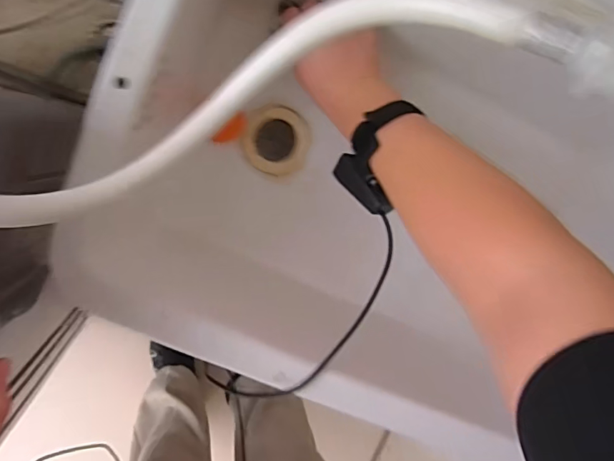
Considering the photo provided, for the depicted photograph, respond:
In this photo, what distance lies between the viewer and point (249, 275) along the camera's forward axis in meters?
0.604

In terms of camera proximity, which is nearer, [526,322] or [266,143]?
[526,322]

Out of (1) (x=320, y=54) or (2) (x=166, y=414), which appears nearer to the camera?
(1) (x=320, y=54)

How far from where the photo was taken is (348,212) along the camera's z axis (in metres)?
0.597

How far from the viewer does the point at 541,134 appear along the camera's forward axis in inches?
22.23

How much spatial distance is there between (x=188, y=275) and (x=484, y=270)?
1.175ft

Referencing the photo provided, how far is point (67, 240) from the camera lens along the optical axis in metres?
0.406

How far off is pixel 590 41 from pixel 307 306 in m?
0.453

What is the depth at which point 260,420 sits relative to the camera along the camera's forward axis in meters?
1.084

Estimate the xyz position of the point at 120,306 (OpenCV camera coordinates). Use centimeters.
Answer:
(-16.8, 6.7, 42.2)

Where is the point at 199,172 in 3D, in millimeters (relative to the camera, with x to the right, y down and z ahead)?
(-131, -70, 569)

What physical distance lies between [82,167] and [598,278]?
14.94 inches

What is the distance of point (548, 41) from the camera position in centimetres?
22.1

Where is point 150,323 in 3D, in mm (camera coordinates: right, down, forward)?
(-142, 83, 427)

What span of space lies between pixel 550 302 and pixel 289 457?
816mm

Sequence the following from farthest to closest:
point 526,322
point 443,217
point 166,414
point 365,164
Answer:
point 166,414 > point 365,164 > point 443,217 > point 526,322

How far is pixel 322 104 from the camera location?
1.595ft

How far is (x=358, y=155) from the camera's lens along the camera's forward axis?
1.479ft

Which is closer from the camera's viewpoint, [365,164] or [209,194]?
[365,164]

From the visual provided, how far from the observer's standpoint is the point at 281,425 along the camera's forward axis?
1056 millimetres

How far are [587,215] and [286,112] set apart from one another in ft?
1.155

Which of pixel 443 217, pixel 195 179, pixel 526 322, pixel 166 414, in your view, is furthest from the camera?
pixel 166 414

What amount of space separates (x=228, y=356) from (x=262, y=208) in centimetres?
20.8
